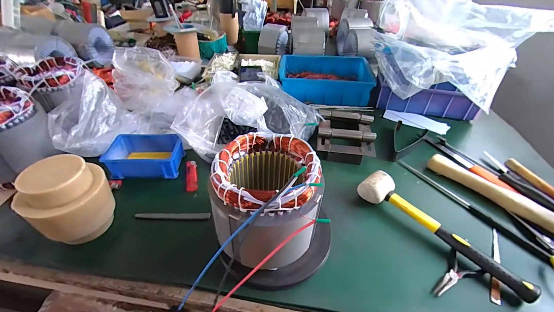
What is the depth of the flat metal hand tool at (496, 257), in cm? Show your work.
Opposite edges: (494, 228), (495, 304)
Actual size parallel to the image plane: about 12.2 cm
Size in pixels = sqrt((495 - 494)^2 + (304 - 228)^2) = 76 px
Focal length: about 260 px
Distance = focal length * actual size / size in pixels = 260 * 12.2 / 76 = 41.7 cm
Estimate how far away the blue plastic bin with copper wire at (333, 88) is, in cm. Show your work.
Opposite edges: (278, 79), (376, 82)
Actual size parallel to the image plane: about 32.6 cm
Size in pixels = sqrt((376 - 278)^2 + (82 - 79)^2) = 98 px
Distance = focal length * actual size / size in pixels = 260 * 32.6 / 98 = 86.5 cm
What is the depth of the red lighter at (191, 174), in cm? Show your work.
Opposite edges: (191, 160), (191, 192)
Actual size parallel to the image plane: about 6.8 cm
Size in pixels = 192 - 160 = 32 px
Distance = focal length * actual size / size in pixels = 260 * 6.8 / 32 = 55.2 cm
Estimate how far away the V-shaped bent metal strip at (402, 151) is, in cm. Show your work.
Opposite edges: (399, 120), (399, 159)
Actual size parallel to the image plane: about 9.6 cm
Size in pixels = 159 - 120 = 39 px
Distance = focal length * actual size / size in pixels = 260 * 9.6 / 39 = 64.0 cm
